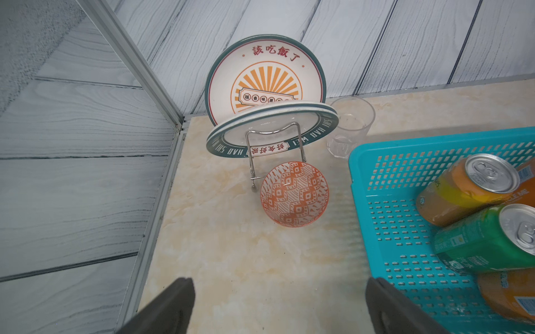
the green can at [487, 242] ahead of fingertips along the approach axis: 3.7 inches
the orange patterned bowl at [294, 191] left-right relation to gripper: right
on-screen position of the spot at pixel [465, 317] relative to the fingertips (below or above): below
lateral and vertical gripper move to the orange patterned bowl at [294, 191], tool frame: right 1.6 inches; down 4.0 inches
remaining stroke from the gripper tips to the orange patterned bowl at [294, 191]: 9.8 inches
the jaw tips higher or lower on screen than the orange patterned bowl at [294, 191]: lower
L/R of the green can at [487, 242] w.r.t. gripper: right
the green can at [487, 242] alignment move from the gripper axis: right 9.6 inches; down 2.8 inches
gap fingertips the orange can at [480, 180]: 11.5 inches
